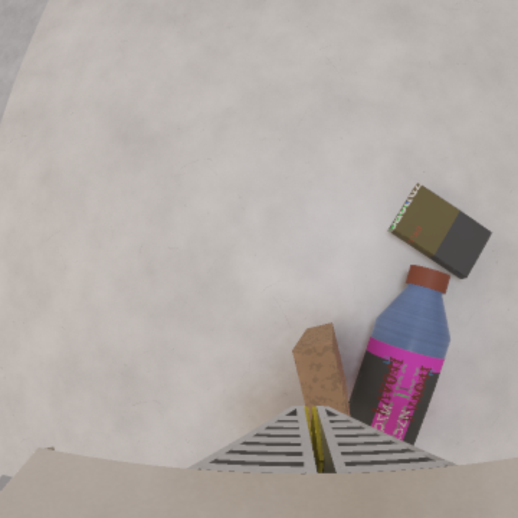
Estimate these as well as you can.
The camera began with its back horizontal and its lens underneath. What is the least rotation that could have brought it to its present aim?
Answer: About 10 degrees
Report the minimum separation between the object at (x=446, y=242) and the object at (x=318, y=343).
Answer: About 8 cm
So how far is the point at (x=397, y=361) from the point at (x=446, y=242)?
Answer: About 10 cm
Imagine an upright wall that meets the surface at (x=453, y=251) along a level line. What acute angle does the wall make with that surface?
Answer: About 90 degrees
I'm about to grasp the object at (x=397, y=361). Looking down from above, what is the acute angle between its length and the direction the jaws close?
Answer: About 74 degrees
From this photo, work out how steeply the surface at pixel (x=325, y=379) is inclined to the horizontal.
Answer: About 0 degrees
